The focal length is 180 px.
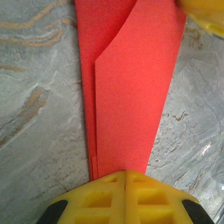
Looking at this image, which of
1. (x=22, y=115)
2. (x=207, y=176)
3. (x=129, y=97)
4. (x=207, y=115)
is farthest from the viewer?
(x=207, y=176)

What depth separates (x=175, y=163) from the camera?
4.80 inches

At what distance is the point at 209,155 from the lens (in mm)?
152

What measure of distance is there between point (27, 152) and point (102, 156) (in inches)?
1.22

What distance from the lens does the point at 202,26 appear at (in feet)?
0.325

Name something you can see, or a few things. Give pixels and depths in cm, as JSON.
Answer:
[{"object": "marble table", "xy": [212, 145], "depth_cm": 15.0}]

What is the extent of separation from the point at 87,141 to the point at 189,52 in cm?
7.8

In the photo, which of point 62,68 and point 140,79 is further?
point 140,79

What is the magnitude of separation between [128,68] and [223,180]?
178mm

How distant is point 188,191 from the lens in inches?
5.63

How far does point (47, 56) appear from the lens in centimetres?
6.1

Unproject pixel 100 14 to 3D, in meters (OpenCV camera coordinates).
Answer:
(-0.004, -0.036, 0.067)

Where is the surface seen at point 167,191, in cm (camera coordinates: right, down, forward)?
(2.1, 3.0, 6.8)

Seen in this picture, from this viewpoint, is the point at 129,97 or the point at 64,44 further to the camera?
the point at 129,97

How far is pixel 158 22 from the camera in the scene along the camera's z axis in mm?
83

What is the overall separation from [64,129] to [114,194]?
0.030 metres

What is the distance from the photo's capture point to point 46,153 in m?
0.068

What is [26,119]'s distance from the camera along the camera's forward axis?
0.202 feet
